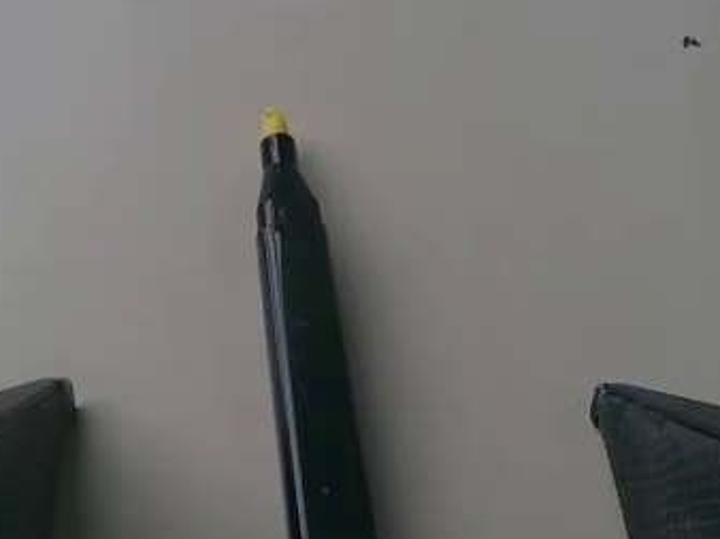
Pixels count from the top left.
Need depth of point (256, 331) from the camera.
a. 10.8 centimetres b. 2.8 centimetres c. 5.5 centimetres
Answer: a
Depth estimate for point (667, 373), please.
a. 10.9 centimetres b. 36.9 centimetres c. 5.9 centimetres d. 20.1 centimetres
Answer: a
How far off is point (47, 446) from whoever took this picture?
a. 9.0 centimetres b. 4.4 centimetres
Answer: a
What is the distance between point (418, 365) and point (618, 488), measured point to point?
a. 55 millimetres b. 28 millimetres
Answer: b
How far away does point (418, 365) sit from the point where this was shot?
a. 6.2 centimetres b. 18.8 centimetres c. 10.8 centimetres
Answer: c
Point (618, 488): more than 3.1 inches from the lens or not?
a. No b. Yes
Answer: b
